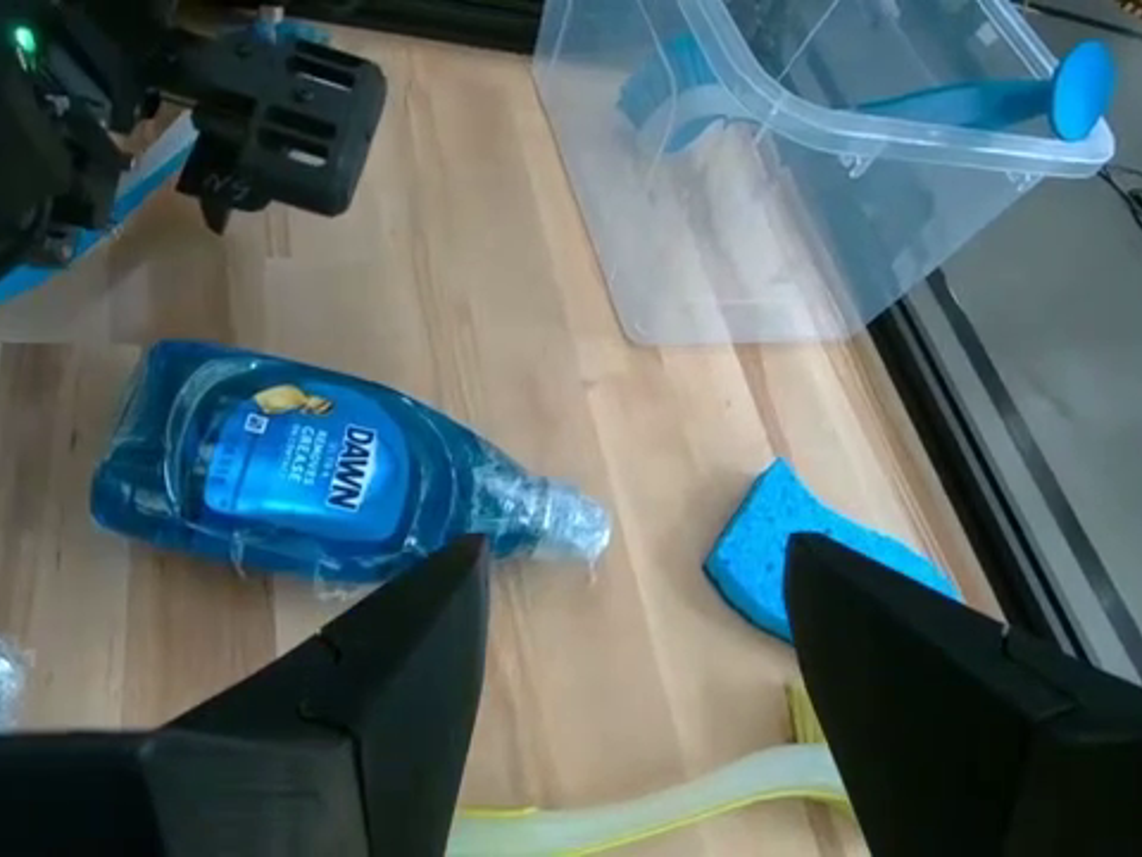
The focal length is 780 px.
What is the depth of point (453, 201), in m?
0.38
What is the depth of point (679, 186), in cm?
31.5
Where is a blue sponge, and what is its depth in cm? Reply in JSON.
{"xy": [781, 513], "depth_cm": 33.0}
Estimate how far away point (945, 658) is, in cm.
6.9
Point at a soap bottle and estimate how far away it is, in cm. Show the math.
Location: (279, 467)
Edge pixels: (118, 428), (606, 546)
Apparent size = √((606 - 118)² + (546 - 428)²) = 502 px
True size ≈ 16.3 cm
Distance from the camera = focal length × true size / apparent size = 780 × 16.3 / 502 = 25.3 cm
